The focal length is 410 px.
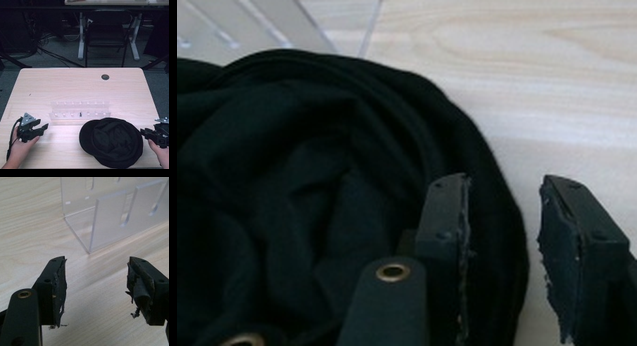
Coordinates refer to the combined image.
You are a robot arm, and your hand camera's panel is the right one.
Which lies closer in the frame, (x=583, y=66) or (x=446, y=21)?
(x=583, y=66)

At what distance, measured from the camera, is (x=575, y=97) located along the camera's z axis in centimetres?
20.8

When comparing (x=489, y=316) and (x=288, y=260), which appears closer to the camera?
(x=489, y=316)

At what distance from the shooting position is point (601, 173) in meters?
0.19

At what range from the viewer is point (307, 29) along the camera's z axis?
0.23 m

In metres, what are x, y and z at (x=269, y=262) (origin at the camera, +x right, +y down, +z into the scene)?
(-0.055, 0.037, 0.177)

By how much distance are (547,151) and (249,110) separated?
0.14 metres

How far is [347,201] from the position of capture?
17.5 cm

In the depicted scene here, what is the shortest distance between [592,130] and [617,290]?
14.7 centimetres

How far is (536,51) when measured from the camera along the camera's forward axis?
0.23m

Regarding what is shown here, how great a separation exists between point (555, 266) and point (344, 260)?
9.3 centimetres

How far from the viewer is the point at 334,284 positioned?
147 mm

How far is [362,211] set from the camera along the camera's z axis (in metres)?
0.17

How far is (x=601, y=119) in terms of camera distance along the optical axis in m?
0.20

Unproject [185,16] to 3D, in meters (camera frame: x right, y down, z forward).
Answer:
(-0.122, -0.088, 0.251)

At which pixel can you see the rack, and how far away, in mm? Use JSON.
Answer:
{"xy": [221, 4], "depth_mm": 230}

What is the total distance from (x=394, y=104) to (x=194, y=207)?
0.10 meters

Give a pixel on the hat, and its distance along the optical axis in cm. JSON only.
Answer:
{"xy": [260, 239], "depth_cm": 18.8}
